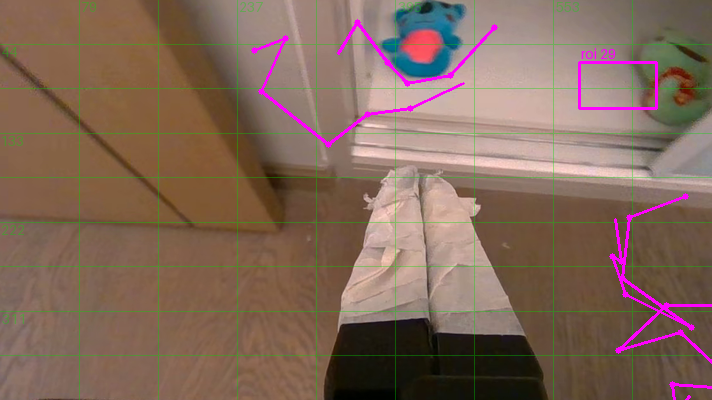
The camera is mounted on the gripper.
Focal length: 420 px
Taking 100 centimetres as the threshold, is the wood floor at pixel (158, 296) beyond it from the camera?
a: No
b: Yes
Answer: a
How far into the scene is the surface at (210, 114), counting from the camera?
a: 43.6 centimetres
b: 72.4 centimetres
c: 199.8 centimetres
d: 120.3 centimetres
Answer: a
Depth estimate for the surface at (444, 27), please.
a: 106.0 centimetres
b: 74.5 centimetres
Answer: b
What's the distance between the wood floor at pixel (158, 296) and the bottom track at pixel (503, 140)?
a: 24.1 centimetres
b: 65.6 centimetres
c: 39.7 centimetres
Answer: b
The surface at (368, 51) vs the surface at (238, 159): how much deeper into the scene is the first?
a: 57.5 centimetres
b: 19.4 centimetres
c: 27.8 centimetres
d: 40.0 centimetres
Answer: b
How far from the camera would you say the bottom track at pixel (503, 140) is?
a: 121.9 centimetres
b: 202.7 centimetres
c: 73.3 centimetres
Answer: c
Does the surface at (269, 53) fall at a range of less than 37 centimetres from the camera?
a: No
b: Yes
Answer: a
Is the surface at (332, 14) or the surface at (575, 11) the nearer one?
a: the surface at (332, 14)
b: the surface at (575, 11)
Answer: a
